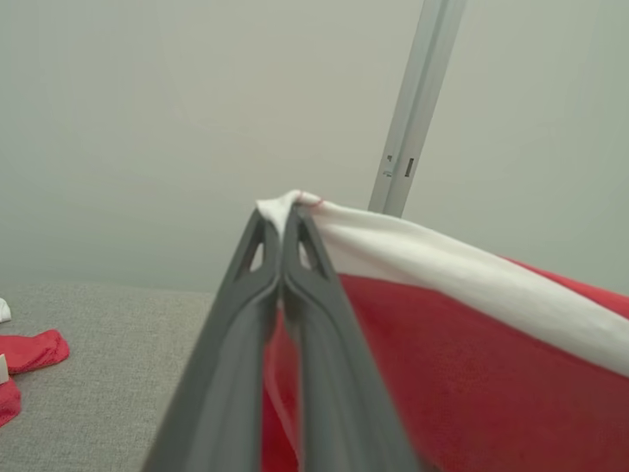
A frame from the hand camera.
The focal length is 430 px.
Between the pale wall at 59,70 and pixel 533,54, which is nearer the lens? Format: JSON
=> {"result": "pale wall at 59,70"}
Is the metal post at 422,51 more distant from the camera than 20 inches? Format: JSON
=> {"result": true}
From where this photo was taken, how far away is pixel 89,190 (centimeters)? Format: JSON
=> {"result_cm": 63.4}
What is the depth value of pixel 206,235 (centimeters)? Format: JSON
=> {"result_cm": 71.3}
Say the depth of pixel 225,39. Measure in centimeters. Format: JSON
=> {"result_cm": 59.7}
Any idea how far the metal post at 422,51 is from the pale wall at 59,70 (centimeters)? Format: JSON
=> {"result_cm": 56.5}
